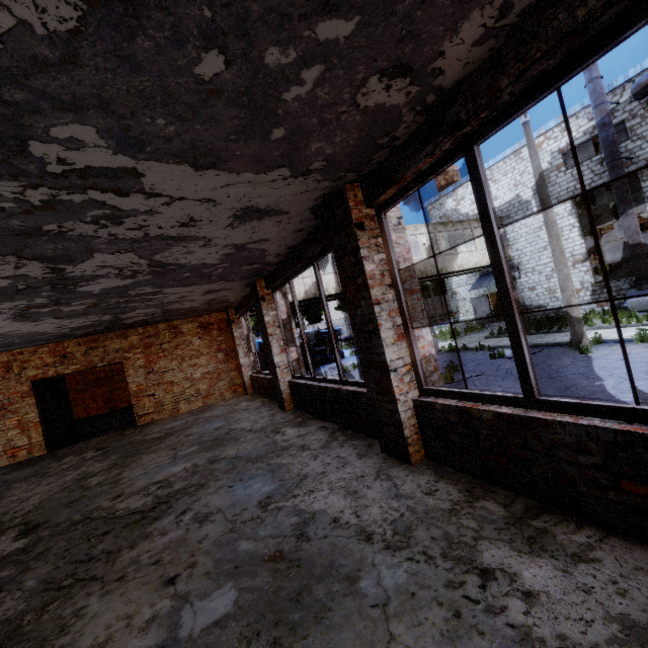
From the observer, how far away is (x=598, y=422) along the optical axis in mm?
2072

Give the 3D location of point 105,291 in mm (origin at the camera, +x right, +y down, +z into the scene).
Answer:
(-3785, -571, 5621)

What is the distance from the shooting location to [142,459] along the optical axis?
6469mm

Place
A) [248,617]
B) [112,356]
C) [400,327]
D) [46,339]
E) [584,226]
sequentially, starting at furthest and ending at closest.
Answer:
1. [584,226]
2. [112,356]
3. [46,339]
4. [400,327]
5. [248,617]

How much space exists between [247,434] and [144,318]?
539 centimetres

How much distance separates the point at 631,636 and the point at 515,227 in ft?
80.0

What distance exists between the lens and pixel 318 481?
3.72 meters

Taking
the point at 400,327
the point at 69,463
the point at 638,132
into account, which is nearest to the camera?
the point at 400,327

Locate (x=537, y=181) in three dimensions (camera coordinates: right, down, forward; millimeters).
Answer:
(7832, -5228, 11906)

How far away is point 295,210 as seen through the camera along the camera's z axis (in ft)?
13.2

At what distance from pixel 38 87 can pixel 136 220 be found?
173 cm

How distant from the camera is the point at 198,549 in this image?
2955 millimetres

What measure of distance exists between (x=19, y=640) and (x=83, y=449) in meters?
8.02

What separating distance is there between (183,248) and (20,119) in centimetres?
265

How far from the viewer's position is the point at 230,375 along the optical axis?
12.1 metres

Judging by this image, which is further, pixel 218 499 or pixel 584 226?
pixel 584 226

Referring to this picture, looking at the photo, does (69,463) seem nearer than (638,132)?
Yes

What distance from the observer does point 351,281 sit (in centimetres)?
388

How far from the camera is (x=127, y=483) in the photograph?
5.23 m

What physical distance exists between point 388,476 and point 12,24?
4070mm

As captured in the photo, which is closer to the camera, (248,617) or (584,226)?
(248,617)

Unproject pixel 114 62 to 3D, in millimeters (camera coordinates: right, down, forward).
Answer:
(-1027, -1286, 1592)

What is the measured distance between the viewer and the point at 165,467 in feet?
18.4
